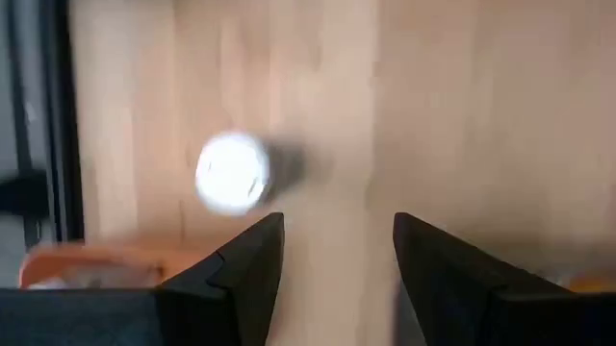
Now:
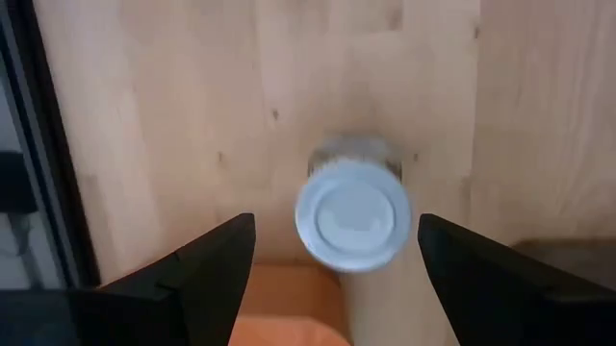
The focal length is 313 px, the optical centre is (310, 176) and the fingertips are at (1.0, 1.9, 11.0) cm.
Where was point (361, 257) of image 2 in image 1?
[232, 201]
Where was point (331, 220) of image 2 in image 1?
[212, 172]
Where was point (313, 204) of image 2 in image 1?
[207, 158]
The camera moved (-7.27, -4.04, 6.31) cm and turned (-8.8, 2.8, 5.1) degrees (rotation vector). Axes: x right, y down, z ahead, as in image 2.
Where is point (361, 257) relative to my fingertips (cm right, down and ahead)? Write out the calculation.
Same point in image 1: (232, 201)
Lens distortion: small
Without the rotation = (232, 201) rotated by (8.8, -2.8, -5.1) degrees = (216, 161)
Parallax in x = 216 - 361 = -145 px
Pixels from centre = 216 - 310 = -94 px
Depth = (focal length * move right - pixels from centre * move ahead) / parallax = (313 * (-7.27) - (-94) * 6.31) / (-145) = (-2275.51 - (-593.14)) / (-145) = -1682.37 / (-145) = 11.6 cm
Right of the camera = (x - centre x) * depth / focal length = (361 - 310) * 11.6 / 313 = 1.9 cm
Down from the camera = (y - centre y) * depth / focal length = (257 - 176) * 11.6 / 313 = 3.0 cm
Offset = (right, down, depth) - fingertips = (1.9, 3.0, 11.6) - (1.0, 1.9, 11.0) = (0.9, 1.1, 0.6) cm
Would the fingertips close on that exact spot? maybe
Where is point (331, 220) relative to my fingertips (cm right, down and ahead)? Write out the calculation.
Same point in image 1: (212, 172)
Lens distortion: small
Without the rotation = (212, 172) rotated by (8.8, -2.8, -5.1) degrees = (192, 133)
Parallax in x = 192 - 331 = -139 px
Pixels from centre = 192 - 310 = -118 px
Depth = (focal length * move right - pixels from centre * move ahead) / parallax = (313 * (-7.27) - (-118) * 6.31) / (-139) = (-2275.51 - (-744.58)) / (-139) = -1530.93 / (-139) = 11.0 cm
Right of the camera = (x - centre x) * depth / focal length = (331 - 310) * 11.0 / 313 = 0.7 cm
Down from the camera = (y - centre y) * depth / focal length = (220 - 176) * 11.0 / 313 = 1.5 cm
Offset = (right, down, depth) - fingertips = (0.7, 1.5, 11.0) - (1.0, 1.9, 11.0) = (-0.3, -0.4, 0.0) cm
Would the fingertips close on that exact spot? yes
